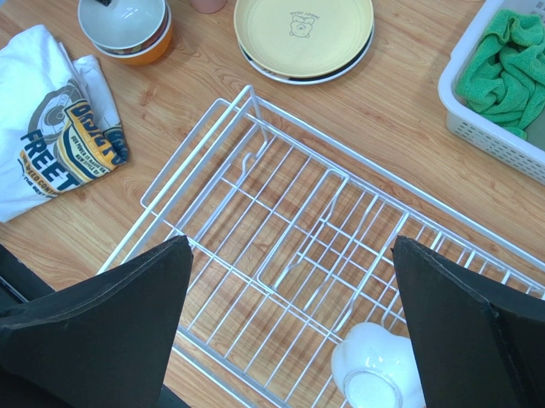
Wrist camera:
The white bowl at (x=374, y=369) to the right of fingertips? Return a boolean. Answer: true
To bring the white bowl at (x=374, y=369) to the dish rack at (x=290, y=211), is the motion to the right or to the left in the image? Answer: left
Quick one: is the dish rack at (x=290, y=211) farther from the lens than the white bowl at (x=374, y=369), or closer? Answer: farther
To get the dish rack at (x=290, y=211) onto the white bowl at (x=374, y=369), is the required image direction down or up? Answer: down
